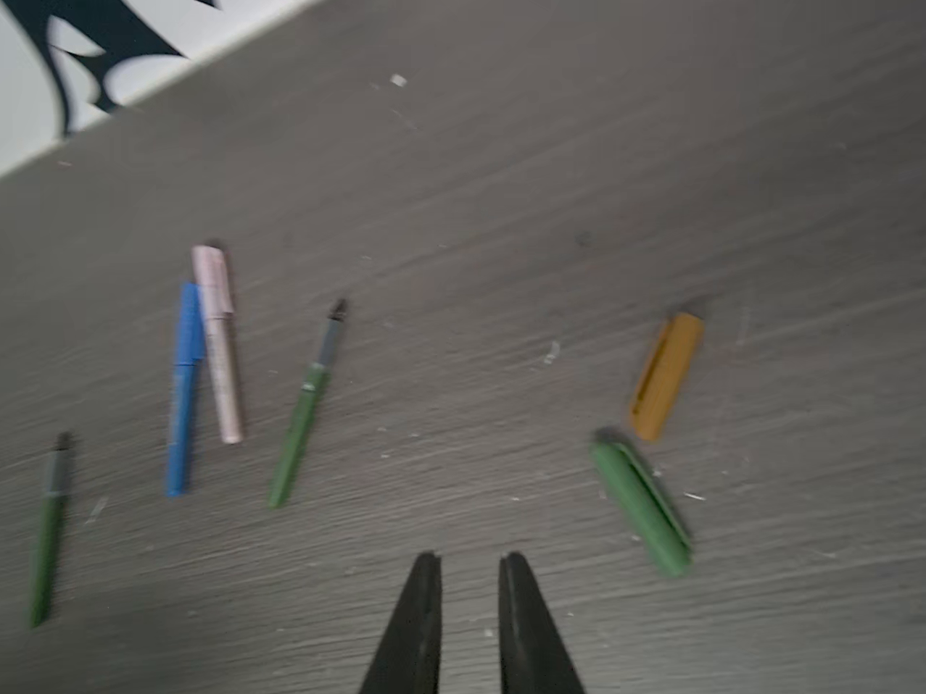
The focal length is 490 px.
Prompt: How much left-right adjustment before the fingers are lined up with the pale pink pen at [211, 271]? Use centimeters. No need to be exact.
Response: 20 centimeters to the left.

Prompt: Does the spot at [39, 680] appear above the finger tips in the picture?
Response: No.

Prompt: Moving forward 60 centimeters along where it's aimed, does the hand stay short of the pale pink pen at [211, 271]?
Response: no

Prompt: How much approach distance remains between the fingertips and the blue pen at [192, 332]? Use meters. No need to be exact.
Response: Close to 0.24 meters.

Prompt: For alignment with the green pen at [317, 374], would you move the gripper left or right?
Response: Should be left.

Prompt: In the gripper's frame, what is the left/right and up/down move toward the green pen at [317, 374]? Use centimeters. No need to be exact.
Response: You'd move 10 centimeters to the left and 9 centimeters down.

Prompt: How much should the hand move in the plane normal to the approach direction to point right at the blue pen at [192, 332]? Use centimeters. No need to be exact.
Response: To center the blue pen at [192, 332] on the tool axis, the gripper moves 21 centimeters to the left and 9 centimeters down.

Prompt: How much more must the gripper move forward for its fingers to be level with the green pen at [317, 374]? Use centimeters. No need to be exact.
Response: Close to 19 centimeters.

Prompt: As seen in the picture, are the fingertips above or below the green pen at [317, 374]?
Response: In the picture, the fingertips are below the green pen at [317, 374].

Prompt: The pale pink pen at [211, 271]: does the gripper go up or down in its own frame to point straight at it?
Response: It's down in the gripper's frame.

